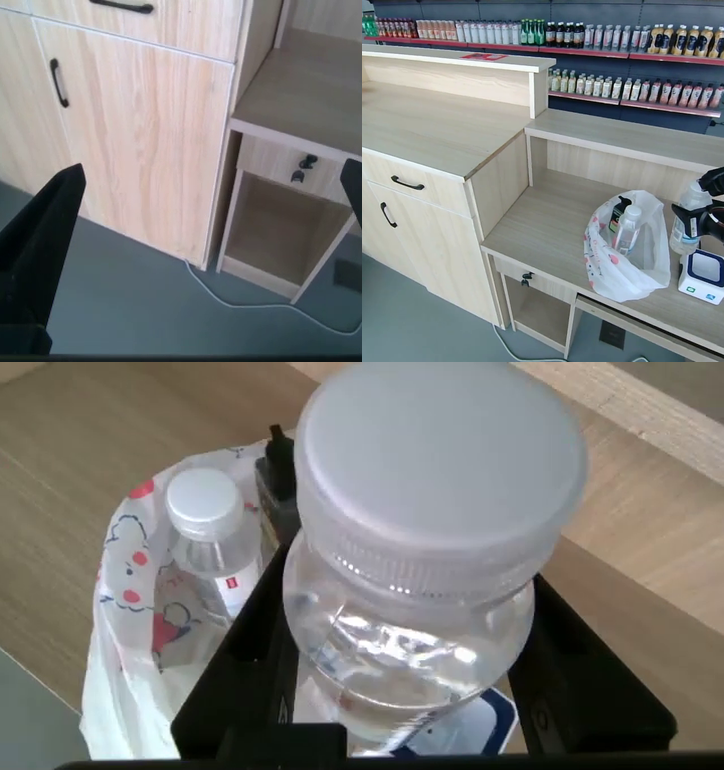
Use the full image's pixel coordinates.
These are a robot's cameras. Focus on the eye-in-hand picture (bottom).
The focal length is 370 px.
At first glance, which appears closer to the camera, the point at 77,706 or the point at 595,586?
the point at 77,706

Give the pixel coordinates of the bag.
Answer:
[148,623]

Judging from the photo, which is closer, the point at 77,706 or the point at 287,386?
the point at 77,706

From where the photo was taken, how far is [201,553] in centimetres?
23.1

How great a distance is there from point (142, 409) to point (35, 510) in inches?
6.09

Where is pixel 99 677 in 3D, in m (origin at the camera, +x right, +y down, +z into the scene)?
(-0.185, 0.082, 0.259)

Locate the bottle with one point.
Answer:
(413, 589)

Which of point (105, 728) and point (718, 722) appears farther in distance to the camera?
point (718, 722)

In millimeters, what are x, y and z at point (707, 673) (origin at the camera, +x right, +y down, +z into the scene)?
(387, 125, 405)

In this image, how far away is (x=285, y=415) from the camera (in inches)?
17.86

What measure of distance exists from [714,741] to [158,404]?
2.294ft

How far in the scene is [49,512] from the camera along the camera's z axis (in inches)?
13.32

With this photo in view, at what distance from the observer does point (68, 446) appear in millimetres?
373

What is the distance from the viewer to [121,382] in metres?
0.42

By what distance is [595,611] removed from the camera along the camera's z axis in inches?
16.26

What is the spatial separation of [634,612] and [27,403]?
70.3 centimetres

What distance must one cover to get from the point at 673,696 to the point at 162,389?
66.5 cm

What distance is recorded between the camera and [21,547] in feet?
1.05

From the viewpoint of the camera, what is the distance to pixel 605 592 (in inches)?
16.65
